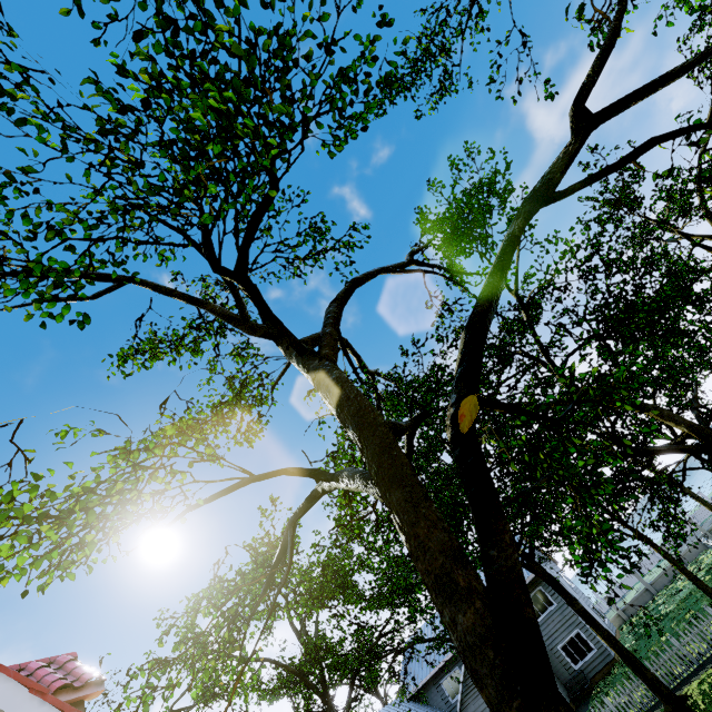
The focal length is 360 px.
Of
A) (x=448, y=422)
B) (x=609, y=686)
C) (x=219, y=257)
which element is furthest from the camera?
(x=609, y=686)

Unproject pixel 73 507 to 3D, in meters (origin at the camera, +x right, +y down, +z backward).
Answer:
(-2.49, 1.34, -3.14)

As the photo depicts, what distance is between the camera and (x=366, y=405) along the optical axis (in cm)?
332

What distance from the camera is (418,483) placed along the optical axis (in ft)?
9.14

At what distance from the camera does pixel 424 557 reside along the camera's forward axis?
2.43 meters

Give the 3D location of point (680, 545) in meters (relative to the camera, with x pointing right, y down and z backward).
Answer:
(8.06, 4.71, -8.84)

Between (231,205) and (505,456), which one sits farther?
(505,456)

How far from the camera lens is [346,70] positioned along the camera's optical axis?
14.2 ft

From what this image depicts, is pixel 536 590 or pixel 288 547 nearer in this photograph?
pixel 288 547

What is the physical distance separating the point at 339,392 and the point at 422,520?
4.68 feet

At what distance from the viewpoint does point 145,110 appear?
275cm

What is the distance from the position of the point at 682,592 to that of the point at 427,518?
3422cm

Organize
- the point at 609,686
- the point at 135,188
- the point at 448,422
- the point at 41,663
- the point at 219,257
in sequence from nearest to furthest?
the point at 448,422 < the point at 135,188 < the point at 219,257 < the point at 41,663 < the point at 609,686

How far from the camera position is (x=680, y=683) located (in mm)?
14727

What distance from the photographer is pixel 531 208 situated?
3350 mm

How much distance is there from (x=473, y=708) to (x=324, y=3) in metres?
34.7

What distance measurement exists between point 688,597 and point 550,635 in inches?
357

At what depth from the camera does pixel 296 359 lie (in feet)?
15.1

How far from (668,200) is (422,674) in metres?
36.7

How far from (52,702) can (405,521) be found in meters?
2.69

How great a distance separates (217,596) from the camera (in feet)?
27.4

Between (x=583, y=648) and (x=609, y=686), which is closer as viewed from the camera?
(x=609, y=686)

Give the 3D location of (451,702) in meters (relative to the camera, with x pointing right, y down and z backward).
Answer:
(7.13, 25.99, -26.70)
